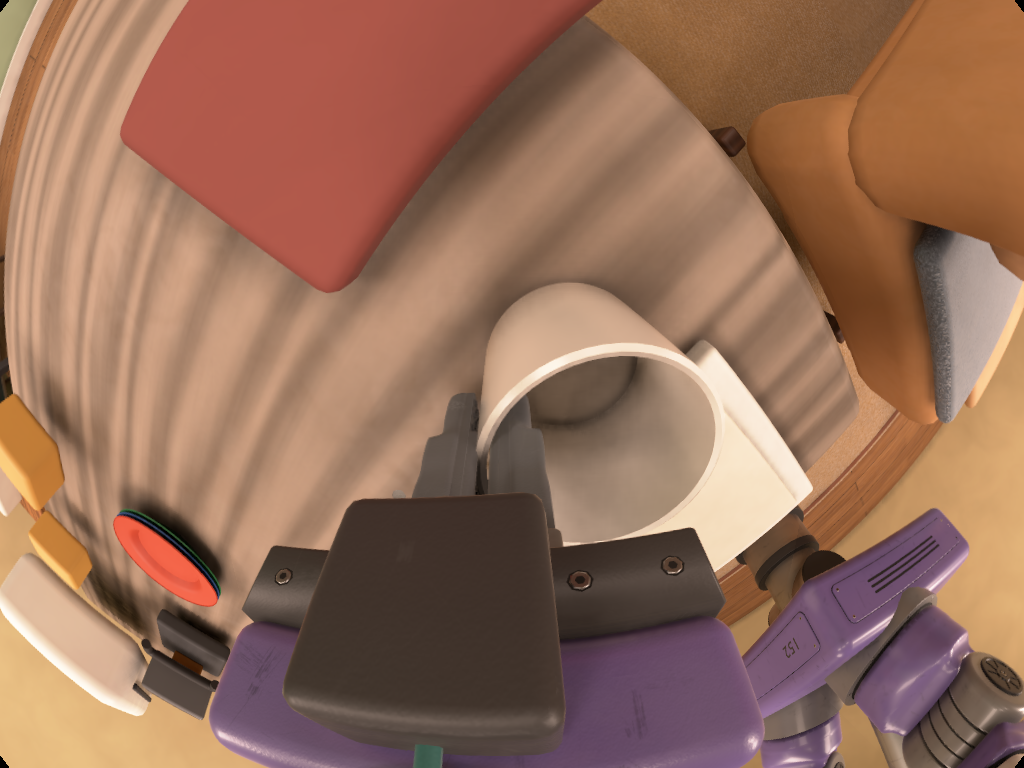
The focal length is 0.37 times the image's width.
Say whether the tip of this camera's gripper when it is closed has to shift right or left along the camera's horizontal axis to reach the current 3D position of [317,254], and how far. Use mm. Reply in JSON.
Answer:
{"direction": "left", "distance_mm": 72}

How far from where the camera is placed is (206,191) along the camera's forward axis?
4.61 inches

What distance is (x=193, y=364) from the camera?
0.191m

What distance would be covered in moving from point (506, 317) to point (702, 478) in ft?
0.363

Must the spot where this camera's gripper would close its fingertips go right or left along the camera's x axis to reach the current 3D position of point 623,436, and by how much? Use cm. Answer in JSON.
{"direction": "right", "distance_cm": 6.6}

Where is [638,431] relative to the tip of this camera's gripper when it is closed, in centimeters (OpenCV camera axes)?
(7.2, 0.9, 2.5)

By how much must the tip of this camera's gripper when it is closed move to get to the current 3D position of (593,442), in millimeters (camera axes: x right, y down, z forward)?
(52, 16, 42)

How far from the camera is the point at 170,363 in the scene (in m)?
0.188

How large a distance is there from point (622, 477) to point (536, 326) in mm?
84

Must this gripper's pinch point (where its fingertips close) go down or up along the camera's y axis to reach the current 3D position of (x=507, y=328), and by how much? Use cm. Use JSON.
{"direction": "up", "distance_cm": 3.8}

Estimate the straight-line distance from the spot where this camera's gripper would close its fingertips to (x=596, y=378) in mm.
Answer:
74

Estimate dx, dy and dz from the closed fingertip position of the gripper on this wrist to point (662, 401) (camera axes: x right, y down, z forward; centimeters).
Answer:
(7.9, -0.7, 1.2)

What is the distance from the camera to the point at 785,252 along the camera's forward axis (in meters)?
0.181

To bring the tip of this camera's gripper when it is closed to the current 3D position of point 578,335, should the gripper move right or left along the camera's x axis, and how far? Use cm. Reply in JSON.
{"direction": "right", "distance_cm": 2.9}

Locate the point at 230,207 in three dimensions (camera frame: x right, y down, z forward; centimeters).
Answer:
(-12.4, -7.8, 12.3)

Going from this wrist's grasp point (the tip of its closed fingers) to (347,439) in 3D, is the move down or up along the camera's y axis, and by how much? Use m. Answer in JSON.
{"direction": "down", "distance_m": 0.020}

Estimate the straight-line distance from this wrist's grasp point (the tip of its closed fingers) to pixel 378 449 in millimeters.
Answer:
106

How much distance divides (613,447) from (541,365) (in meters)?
0.100

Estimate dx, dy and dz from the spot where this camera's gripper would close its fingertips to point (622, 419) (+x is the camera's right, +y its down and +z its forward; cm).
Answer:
(6.8, 0.4, 4.1)

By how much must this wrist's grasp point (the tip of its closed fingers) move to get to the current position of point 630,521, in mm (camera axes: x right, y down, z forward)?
(58, 43, -9)
